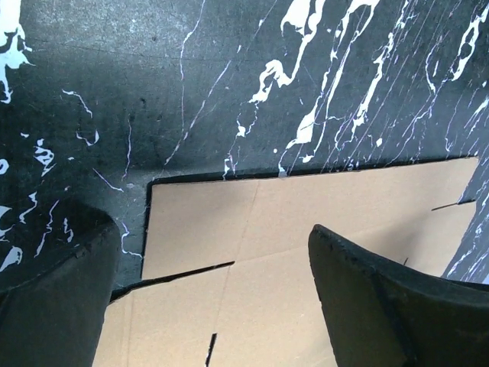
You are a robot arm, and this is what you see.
(1) If the gripper moves 6 centimeters in the direction it points, is it still short of the cardboard at x=243, y=222, or not?
Solution: No.
(2) Right or left: which way to slide the gripper toward the cardboard at x=243, y=222? Answer in a sentence.
Solution: With the gripper as reference, the cardboard at x=243, y=222 sits to the right.
